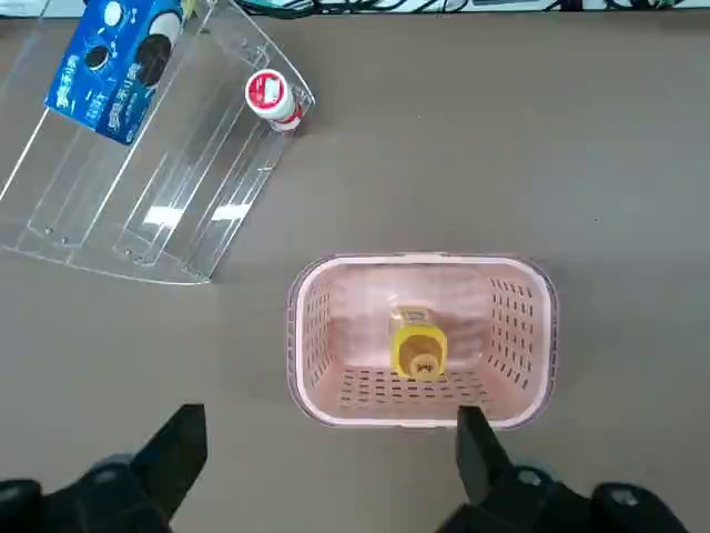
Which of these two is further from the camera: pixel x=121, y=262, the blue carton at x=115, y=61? pixel x=121, y=262
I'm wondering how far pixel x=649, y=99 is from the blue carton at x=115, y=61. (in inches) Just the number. 27.1
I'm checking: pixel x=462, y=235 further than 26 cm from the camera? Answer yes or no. Yes.
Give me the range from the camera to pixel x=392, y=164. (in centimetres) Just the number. 64.2
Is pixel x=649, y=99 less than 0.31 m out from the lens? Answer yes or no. No.
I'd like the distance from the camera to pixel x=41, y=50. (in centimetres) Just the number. 63.9
